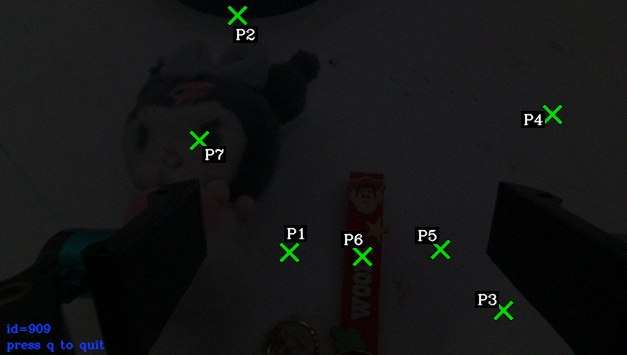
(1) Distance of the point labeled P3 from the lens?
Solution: Approx. 14.2 cm
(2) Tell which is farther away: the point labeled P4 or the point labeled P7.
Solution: The point labeled P4
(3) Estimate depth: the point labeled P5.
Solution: Approx. 15.2 cm
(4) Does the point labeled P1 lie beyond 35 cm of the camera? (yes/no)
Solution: No
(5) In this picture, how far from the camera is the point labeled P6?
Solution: Approx. 14.2 cm
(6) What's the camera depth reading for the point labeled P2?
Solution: Approx. 21.5 cm
